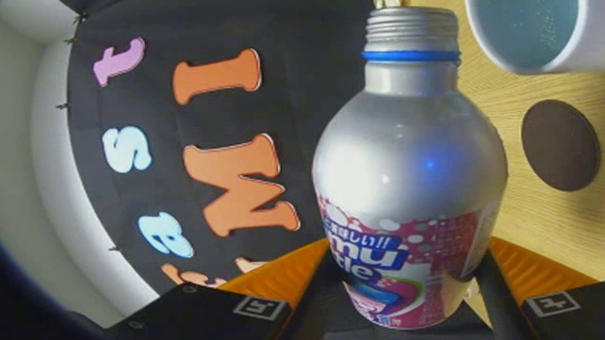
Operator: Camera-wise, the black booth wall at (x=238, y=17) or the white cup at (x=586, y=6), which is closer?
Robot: white cup
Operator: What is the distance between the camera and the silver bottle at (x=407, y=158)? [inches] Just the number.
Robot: 3.1
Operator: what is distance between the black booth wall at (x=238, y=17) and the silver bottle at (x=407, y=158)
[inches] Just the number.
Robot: 30.4
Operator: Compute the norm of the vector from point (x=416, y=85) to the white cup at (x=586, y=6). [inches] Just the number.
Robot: 2.2
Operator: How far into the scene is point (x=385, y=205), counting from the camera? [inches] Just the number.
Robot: 3.3
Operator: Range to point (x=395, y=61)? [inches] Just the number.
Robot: 3.1
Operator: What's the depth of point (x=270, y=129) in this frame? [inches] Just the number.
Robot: 29.7
